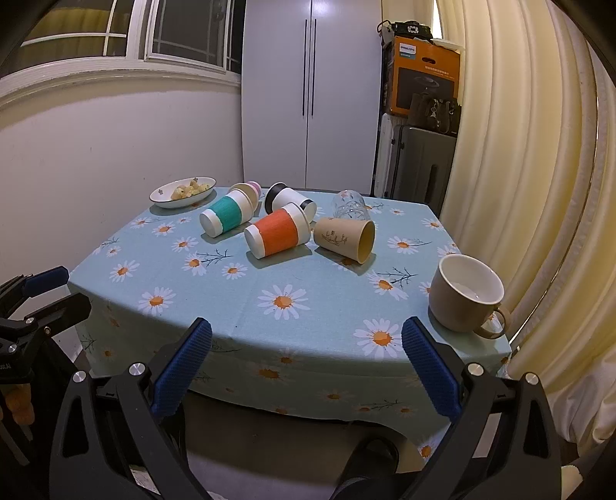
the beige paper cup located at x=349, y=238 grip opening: 6 centimetres
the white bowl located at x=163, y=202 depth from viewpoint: 52 centimetres
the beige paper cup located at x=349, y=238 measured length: 10 centimetres
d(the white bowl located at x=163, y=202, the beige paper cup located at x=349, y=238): 48 centimetres
